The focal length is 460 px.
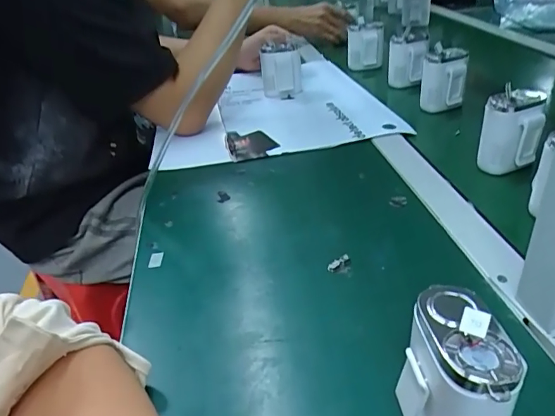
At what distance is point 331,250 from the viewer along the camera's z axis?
0.422 meters

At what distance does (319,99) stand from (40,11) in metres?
0.470

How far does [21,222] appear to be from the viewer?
0.728 metres

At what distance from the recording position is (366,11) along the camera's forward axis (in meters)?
1.565

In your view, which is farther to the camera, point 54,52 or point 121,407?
point 54,52

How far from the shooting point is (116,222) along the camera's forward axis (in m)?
0.731

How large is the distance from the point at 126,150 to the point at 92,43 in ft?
0.824

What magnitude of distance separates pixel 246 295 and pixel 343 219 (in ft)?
0.444

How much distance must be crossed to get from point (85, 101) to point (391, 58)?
1.654 feet

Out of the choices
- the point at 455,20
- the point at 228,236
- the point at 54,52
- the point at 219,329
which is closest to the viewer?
the point at 219,329

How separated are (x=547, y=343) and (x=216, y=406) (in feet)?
0.757

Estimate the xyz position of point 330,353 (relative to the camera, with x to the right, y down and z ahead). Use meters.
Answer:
(0.039, 0.107, 0.336)

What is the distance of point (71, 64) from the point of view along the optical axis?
68.2 cm

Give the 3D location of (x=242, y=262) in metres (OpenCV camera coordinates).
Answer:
(-0.033, 0.051, 0.425)

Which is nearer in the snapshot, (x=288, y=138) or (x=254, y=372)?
(x=254, y=372)

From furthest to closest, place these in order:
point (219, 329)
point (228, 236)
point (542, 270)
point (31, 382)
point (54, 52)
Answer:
point (54, 52) → point (228, 236) → point (219, 329) → point (542, 270) → point (31, 382)

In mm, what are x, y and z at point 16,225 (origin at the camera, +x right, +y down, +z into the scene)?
(-417, 28, 734)

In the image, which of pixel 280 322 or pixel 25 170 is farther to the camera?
pixel 25 170

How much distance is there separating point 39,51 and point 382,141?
1.837 ft

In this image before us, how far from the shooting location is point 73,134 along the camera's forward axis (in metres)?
0.703

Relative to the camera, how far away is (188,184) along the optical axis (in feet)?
1.873

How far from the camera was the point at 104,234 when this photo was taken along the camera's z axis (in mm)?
736

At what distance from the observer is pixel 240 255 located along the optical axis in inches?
17.22
